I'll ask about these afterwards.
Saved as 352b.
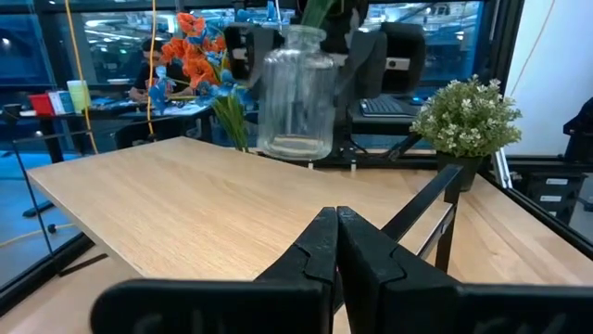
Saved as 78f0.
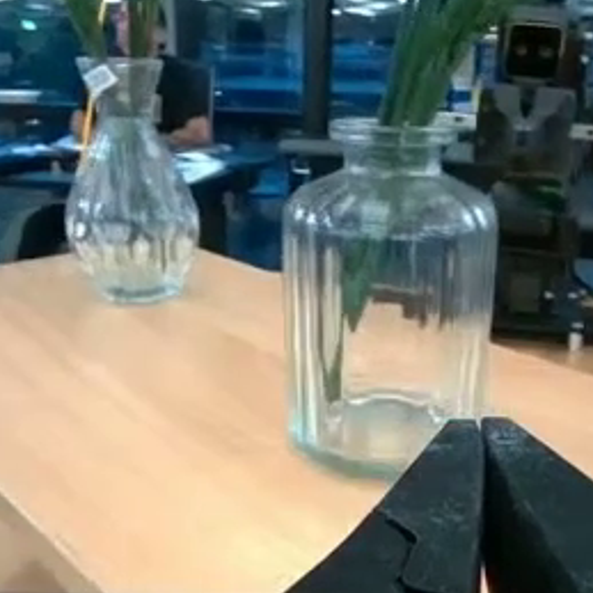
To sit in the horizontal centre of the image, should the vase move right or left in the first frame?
Left

